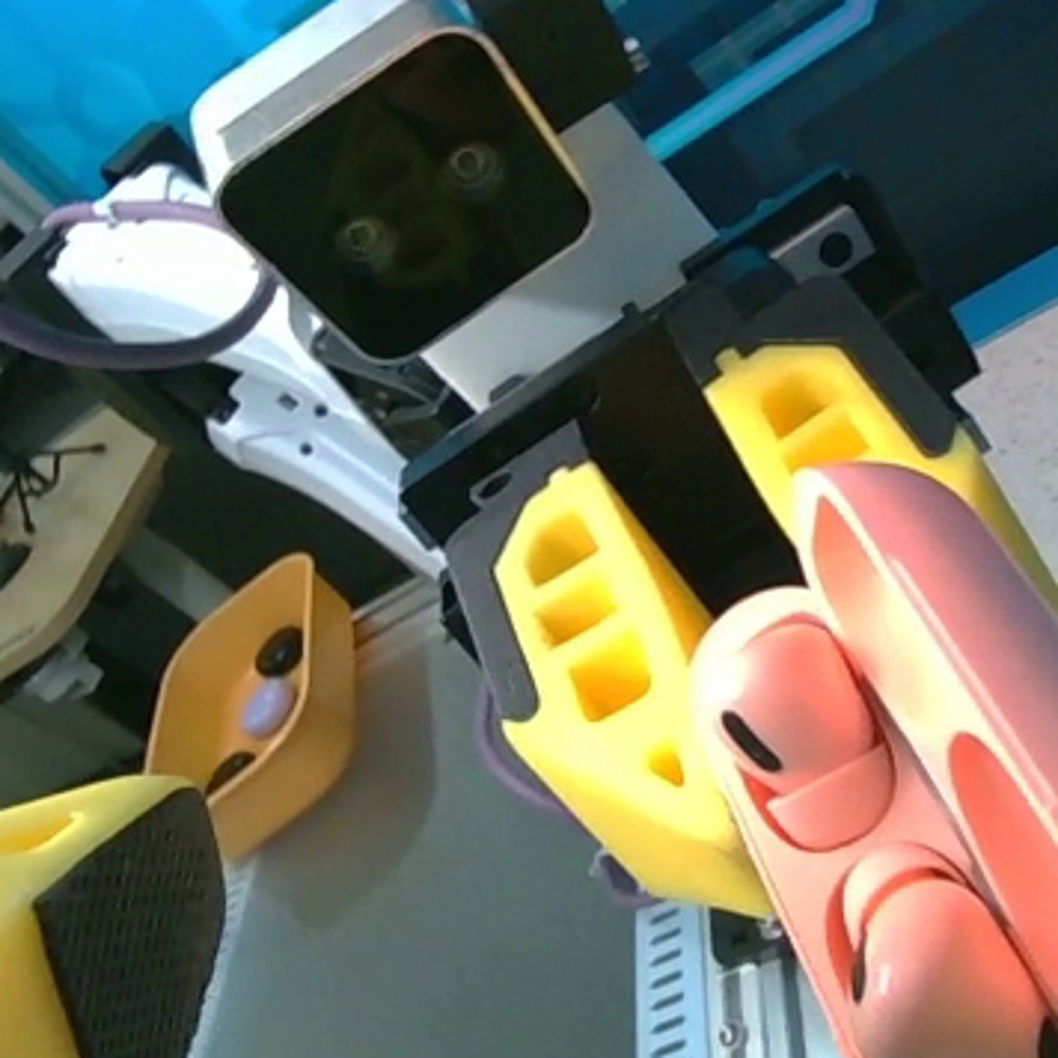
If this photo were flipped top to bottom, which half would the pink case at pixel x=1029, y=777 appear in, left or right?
right
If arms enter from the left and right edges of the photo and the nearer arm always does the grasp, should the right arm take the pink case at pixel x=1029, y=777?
yes
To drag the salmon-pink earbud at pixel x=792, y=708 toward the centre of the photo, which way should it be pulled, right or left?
left
